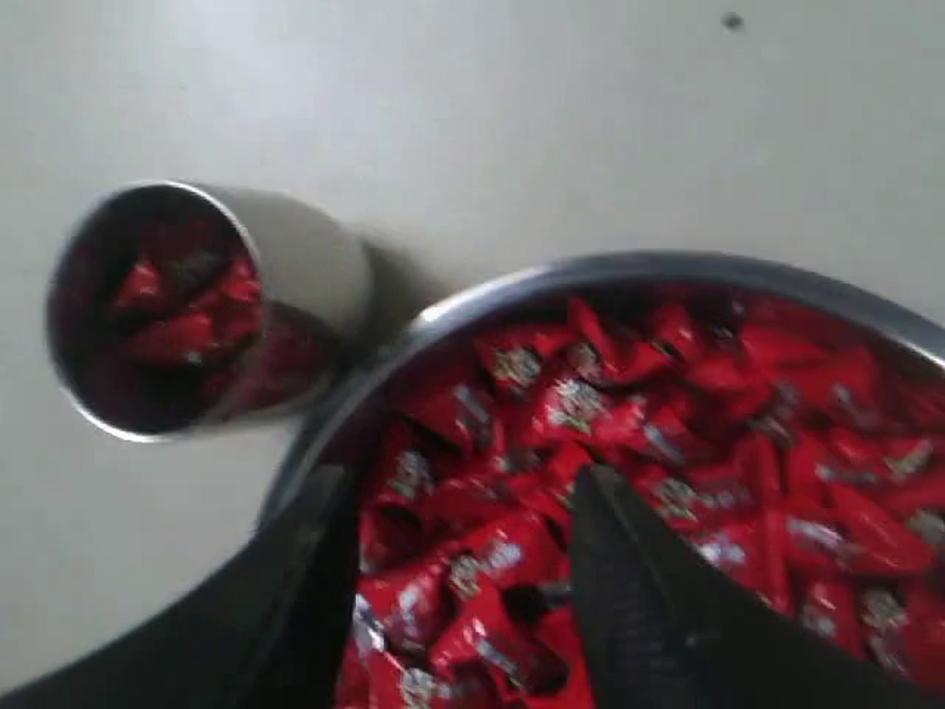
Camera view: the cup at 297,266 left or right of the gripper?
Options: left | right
left
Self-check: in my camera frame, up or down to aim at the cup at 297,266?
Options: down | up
up
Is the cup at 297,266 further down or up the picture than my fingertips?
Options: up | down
up
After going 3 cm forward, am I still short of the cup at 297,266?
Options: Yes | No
Yes
